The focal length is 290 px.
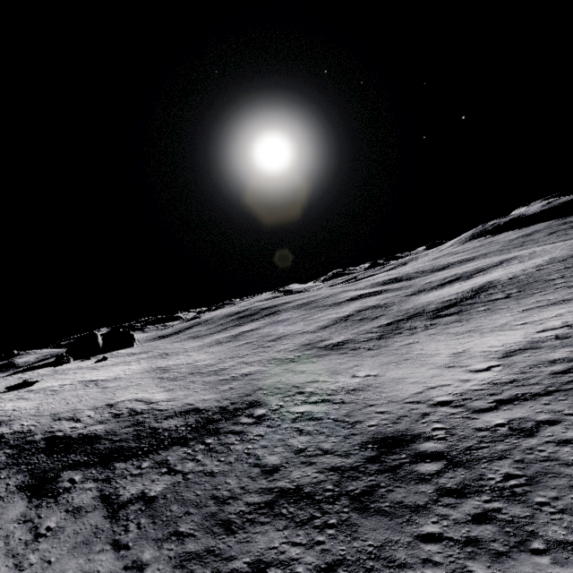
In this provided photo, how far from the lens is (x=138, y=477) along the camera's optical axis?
57.6 ft

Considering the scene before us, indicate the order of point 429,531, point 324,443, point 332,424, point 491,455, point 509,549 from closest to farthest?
point 509,549 → point 429,531 → point 491,455 → point 324,443 → point 332,424

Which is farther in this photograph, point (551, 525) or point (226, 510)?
point (226, 510)

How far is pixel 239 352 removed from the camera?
46156 millimetres

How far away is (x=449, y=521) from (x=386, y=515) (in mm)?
2144

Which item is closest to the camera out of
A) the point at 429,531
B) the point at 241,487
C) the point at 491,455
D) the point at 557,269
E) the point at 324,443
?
the point at 429,531

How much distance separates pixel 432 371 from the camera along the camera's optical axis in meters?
21.1

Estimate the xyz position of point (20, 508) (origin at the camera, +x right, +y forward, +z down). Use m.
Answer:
(-15.51, 16.69, 12.91)

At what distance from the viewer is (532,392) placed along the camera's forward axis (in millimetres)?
14938

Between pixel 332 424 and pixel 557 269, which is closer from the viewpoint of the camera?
pixel 332 424

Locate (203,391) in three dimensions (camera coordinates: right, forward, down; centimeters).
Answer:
(-861, 2978, 1094)

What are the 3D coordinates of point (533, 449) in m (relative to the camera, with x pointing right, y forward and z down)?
(9.79, 11.38, 6.49)

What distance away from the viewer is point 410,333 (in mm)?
32594

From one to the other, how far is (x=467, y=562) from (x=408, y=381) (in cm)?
1275

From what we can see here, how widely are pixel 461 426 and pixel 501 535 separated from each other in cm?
576

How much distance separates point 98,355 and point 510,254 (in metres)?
104

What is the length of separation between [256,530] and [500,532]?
344 inches

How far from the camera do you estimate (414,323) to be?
3559 centimetres

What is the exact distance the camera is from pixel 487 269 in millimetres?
53625

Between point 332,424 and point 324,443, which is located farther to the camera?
point 332,424

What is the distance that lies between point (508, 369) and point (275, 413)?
51.7 feet

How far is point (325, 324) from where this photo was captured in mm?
50062

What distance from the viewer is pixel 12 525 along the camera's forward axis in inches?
610
